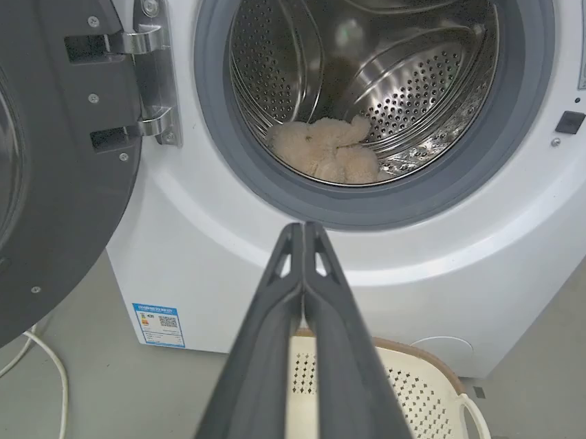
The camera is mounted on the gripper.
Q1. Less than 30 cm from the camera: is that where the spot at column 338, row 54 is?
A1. No.

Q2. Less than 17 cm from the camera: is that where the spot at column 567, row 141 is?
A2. No.

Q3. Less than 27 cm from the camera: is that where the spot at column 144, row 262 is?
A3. No.

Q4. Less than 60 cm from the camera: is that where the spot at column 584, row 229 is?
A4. Yes.

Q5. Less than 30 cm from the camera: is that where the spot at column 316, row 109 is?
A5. No.

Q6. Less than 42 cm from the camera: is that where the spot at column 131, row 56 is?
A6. Yes.

